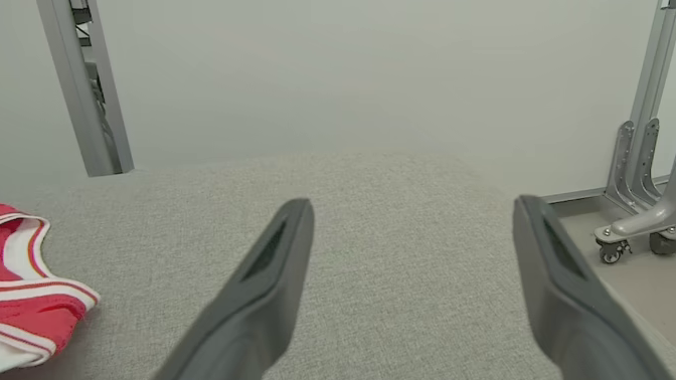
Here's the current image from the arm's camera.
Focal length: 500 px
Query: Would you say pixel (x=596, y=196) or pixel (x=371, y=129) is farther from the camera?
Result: It's pixel (x=596, y=196).
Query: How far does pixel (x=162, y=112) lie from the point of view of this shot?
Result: Somewhere near 0.773 m.
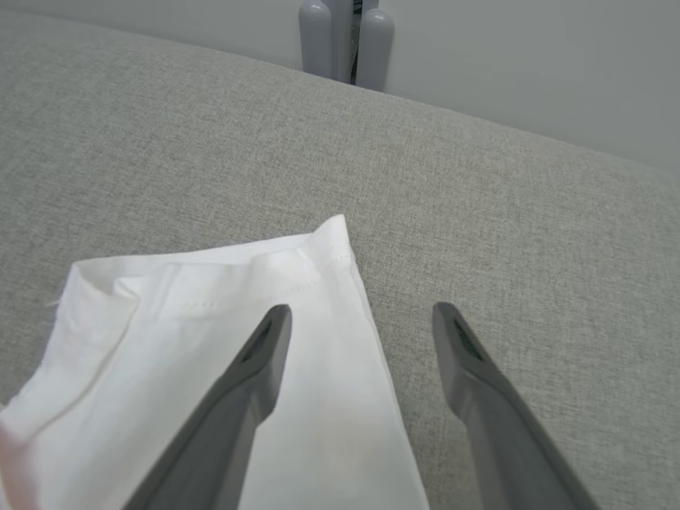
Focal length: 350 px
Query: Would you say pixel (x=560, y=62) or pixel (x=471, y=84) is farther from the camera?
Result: It's pixel (x=471, y=84).
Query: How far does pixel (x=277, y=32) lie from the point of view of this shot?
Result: Somewhere near 0.410 m.
